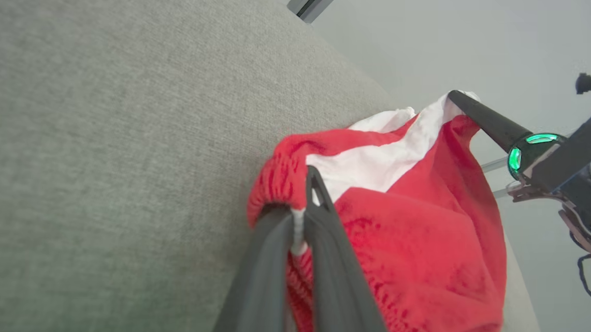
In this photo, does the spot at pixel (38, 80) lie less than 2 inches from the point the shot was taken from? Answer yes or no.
no
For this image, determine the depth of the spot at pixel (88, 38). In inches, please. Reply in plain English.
From where the picture was taken, the spot at pixel (88, 38) is about 4.1 inches away.
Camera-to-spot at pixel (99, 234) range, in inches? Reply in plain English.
From the lens, the spot at pixel (99, 234) is about 3.3 inches away.
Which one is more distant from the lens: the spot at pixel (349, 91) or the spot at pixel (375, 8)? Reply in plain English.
Between the spot at pixel (349, 91) and the spot at pixel (375, 8), the greater distance from the camera belongs to the spot at pixel (375, 8).
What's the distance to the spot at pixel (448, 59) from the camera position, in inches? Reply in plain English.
From the look of it, the spot at pixel (448, 59) is 24.7 inches from the camera.
